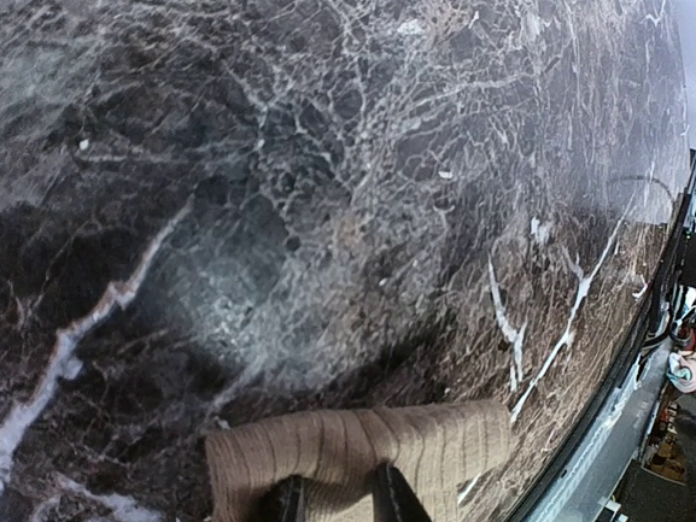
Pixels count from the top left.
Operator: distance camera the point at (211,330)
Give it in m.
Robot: Approximately 0.078 m.
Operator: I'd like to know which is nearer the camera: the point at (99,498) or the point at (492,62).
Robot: The point at (99,498).
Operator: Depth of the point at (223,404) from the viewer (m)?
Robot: Approximately 0.083 m.
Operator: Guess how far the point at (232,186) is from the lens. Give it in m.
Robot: Approximately 0.075 m.
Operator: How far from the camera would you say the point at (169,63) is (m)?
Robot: Approximately 0.063 m.
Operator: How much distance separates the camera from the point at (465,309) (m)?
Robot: Approximately 0.128 m.
